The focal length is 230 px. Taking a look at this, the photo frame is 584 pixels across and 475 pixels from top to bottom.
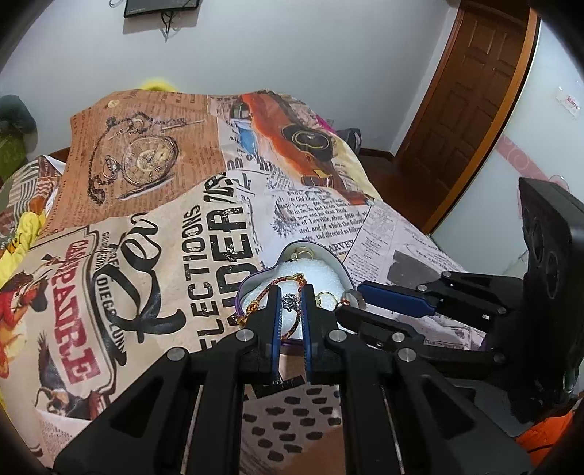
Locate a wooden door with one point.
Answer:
[471, 95]

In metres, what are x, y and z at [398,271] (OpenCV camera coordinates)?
(0.127, 0.043, 0.245)

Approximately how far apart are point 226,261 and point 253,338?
0.139 m

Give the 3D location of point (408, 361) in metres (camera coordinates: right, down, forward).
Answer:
(0.040, 0.044, 0.062)

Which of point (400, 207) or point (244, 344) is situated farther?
point (400, 207)

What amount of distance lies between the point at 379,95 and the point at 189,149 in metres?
1.706

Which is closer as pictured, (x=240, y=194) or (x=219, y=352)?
(x=219, y=352)

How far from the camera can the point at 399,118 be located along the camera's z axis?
5.688ft

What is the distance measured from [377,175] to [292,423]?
193.4cm

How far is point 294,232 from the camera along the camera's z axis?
9.89 inches

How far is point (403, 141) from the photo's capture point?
6.031 ft

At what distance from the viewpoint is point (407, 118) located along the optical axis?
5.616ft

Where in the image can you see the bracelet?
(263, 296)

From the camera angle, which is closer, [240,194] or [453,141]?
[240,194]

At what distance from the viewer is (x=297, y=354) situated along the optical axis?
0.162 meters

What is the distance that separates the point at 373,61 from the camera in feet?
3.920

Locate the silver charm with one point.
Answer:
(291,302)

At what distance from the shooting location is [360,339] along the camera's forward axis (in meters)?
0.076

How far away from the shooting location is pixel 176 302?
0.165 m

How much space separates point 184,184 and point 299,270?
0.924 feet
